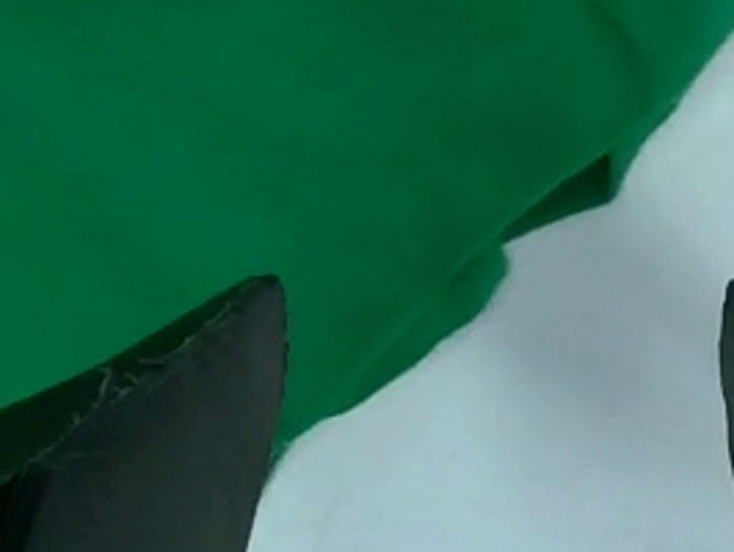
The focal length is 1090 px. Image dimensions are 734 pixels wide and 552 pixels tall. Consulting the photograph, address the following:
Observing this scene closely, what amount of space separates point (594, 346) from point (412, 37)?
0.088 metres

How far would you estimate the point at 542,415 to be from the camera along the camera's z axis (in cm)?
25.4

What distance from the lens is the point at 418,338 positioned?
22.9cm

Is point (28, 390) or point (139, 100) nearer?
point (139, 100)

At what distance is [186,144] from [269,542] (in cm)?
9.7

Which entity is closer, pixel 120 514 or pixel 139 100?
pixel 120 514

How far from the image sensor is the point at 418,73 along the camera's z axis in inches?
8.11

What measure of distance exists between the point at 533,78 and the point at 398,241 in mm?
42

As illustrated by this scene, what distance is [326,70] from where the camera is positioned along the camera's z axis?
0.673 ft

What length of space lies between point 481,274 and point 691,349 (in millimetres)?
61

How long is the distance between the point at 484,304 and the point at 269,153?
0.058 meters

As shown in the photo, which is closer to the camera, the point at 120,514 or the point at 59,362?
the point at 120,514

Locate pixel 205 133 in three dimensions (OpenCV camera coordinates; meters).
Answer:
(-0.030, -0.027, 0.209)

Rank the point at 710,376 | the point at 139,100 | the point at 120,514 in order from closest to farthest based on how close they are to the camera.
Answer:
the point at 120,514, the point at 139,100, the point at 710,376

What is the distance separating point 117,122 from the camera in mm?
209

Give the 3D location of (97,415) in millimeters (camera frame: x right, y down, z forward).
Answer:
(-23, 12, 100)

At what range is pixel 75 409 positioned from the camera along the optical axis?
0.103 meters

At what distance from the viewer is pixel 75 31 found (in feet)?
0.659

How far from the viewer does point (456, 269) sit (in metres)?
0.220

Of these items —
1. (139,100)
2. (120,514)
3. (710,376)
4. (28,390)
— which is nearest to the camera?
(120,514)

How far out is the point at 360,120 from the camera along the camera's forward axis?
20.8 cm

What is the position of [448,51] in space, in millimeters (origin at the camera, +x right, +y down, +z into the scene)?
(15, -43, 205)

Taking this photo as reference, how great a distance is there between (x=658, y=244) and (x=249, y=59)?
101mm
